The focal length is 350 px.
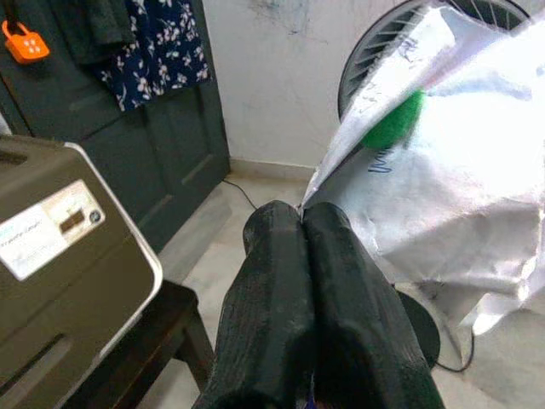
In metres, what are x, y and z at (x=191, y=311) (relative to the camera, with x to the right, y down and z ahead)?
(-0.125, 0.169, 0.536)

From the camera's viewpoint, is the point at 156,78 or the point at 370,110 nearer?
the point at 370,110

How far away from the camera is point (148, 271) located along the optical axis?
42.7 cm

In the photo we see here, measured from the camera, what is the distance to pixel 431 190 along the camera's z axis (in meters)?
0.099

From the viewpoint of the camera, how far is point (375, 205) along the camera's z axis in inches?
4.16

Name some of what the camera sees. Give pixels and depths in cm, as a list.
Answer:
- crumpled white wrapper (443, 163): 9.9 cm

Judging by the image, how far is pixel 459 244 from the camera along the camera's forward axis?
95 mm

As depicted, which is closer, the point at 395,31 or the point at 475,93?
the point at 475,93

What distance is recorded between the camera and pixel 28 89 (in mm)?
756

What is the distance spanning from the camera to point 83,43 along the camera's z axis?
2.679 ft

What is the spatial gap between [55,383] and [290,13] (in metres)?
1.217

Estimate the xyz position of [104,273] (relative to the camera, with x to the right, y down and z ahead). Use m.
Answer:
(-0.181, 0.076, 0.374)

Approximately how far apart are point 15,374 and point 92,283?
0.307 feet

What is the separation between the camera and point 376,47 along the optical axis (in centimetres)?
45.2

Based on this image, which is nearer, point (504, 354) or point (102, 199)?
point (102, 199)

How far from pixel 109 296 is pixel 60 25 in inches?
28.44

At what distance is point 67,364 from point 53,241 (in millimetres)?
120

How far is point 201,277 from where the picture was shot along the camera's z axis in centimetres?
112.0
